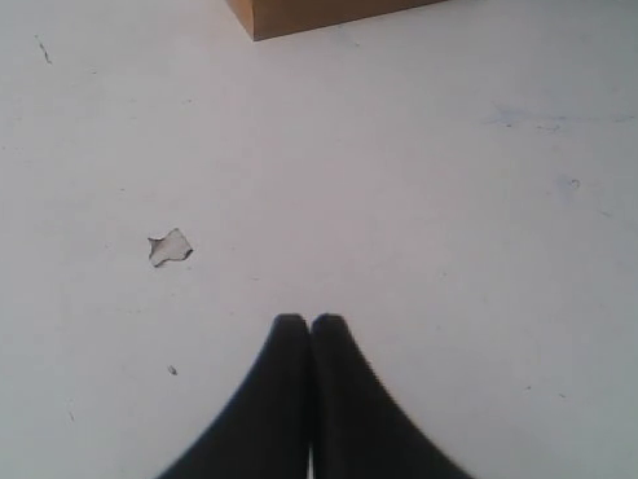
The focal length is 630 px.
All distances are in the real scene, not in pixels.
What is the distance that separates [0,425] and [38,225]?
108 mm

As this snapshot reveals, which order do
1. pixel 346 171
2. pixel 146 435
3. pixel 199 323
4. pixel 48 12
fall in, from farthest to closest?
1. pixel 48 12
2. pixel 346 171
3. pixel 199 323
4. pixel 146 435

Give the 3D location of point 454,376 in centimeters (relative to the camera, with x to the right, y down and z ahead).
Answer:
(5.5, 5.5, 26.8)

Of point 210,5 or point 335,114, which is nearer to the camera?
point 335,114

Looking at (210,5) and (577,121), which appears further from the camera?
(210,5)

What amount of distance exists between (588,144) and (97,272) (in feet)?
0.94

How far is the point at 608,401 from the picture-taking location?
26.3 cm

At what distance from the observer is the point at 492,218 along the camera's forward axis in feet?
1.10

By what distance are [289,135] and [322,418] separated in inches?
12.02

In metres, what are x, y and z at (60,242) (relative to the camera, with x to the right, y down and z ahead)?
(-0.127, 0.001, 0.311)

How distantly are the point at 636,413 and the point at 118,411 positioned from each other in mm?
201

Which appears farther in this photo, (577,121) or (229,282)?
(577,121)

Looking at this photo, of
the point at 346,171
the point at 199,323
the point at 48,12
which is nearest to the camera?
the point at 199,323

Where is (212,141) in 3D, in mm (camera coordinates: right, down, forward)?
(-63, -58, 372)

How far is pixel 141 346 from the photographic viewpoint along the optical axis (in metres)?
0.27

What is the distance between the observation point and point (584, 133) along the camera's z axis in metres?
0.39

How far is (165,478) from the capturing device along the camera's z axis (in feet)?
0.23

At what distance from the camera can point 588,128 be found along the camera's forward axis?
39.3cm

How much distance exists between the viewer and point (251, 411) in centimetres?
8.5

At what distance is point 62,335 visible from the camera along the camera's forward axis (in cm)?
27.4

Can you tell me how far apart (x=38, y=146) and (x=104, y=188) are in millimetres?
57

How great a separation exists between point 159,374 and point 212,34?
28.7cm

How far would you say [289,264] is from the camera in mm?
307
